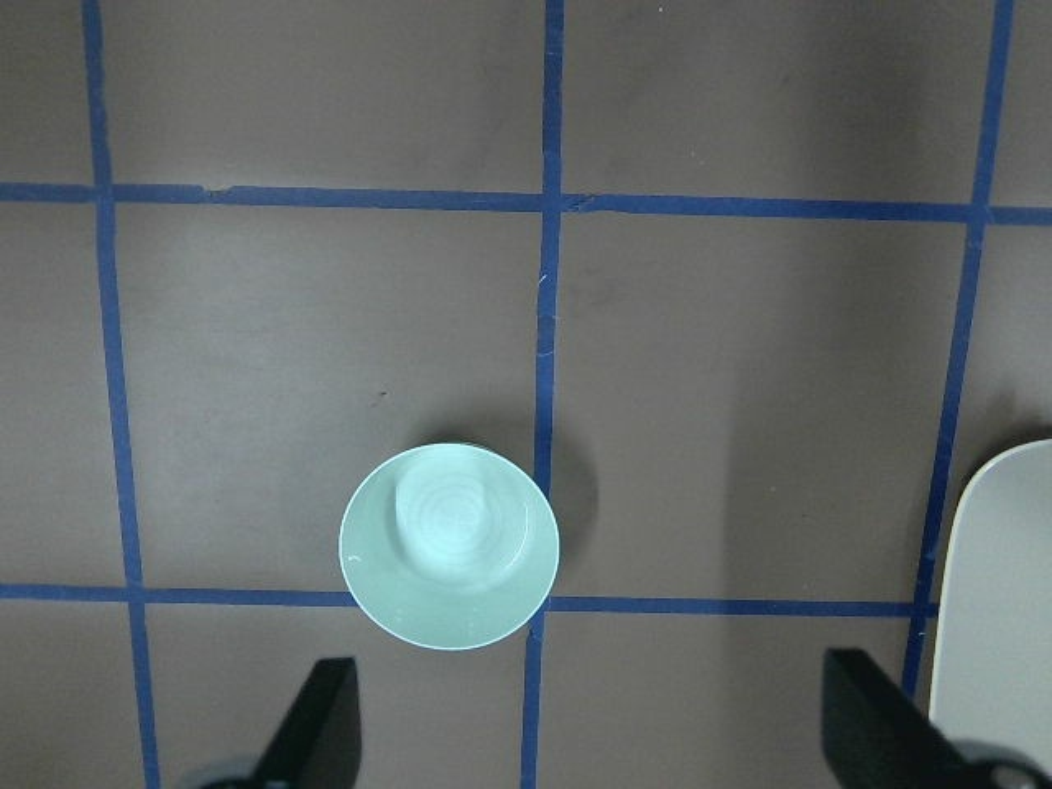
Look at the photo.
<question>Where along the depth axis is the mint-green bowl, counting from the camera in millimetres?</question>
<answer>450 millimeters</answer>
<question>Set the gripper width for the mint-green bowl: how wide is it in millimetres?</question>
<answer>119 millimeters</answer>
